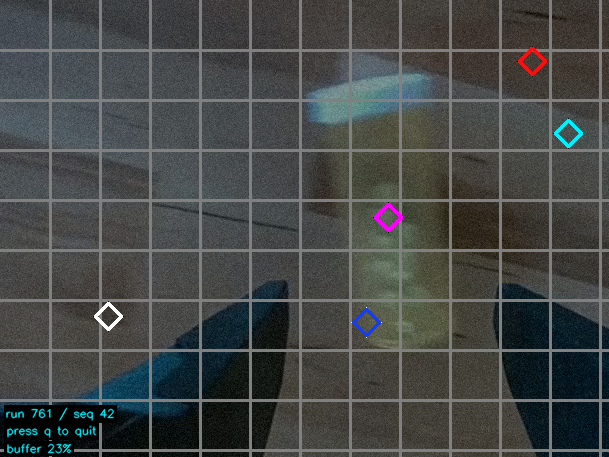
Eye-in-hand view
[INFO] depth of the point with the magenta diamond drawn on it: 5 inches
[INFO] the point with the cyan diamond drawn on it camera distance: 5 inches
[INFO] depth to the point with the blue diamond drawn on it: 5 inches
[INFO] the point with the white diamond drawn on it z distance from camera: 6 inches
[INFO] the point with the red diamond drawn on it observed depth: 5 inches
